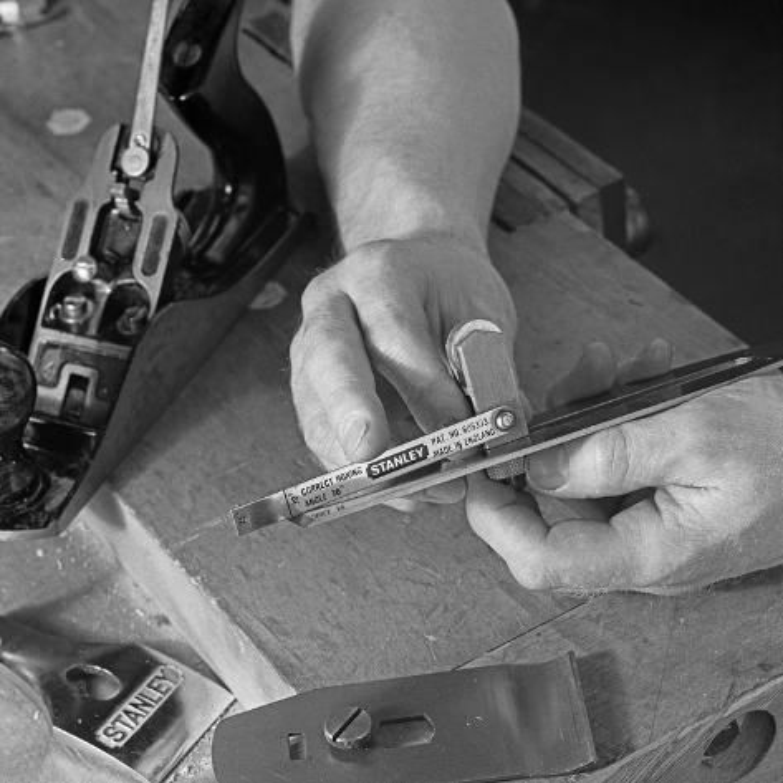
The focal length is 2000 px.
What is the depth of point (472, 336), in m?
0.707
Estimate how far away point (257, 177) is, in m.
0.922
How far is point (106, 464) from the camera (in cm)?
82.4
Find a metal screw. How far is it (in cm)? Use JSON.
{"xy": [348, 729], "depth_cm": 70.7}
